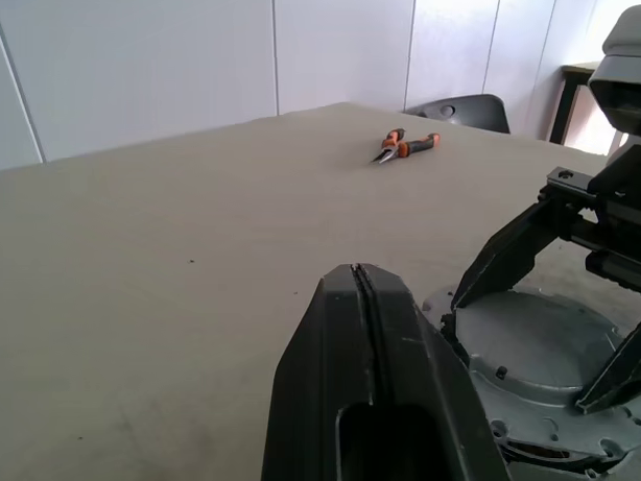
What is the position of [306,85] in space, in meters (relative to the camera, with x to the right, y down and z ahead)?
(-0.027, -0.296, 0.780)

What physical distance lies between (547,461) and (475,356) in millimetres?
40

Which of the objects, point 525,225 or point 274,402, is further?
point 525,225

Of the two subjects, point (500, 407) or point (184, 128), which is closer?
point (500, 407)

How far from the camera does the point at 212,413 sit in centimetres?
19.1

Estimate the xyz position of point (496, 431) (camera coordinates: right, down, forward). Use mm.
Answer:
(62, 67, 143)

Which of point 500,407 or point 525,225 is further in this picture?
point 525,225

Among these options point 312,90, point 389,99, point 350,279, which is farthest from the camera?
point 389,99

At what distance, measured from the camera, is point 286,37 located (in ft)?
2.360

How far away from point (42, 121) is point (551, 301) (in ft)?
1.920

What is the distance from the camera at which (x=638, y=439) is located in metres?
0.137

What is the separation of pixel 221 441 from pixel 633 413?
0.160 m

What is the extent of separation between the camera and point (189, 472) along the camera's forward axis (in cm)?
16.6

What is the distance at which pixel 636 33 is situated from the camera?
140mm

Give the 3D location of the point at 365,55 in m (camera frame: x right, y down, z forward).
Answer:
(0.094, -0.386, 0.853)

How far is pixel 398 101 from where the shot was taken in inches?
37.79

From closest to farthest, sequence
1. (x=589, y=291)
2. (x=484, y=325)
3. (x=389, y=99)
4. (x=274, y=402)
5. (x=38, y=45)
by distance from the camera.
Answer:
(x=274, y=402) < (x=484, y=325) < (x=589, y=291) < (x=38, y=45) < (x=389, y=99)

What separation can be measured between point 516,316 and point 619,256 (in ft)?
0.178

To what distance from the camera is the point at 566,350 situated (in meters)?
0.160

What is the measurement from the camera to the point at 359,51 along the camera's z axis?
839 millimetres

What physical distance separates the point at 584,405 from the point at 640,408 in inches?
0.93

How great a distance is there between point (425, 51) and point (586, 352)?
3.156ft

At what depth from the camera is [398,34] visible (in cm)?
89.6
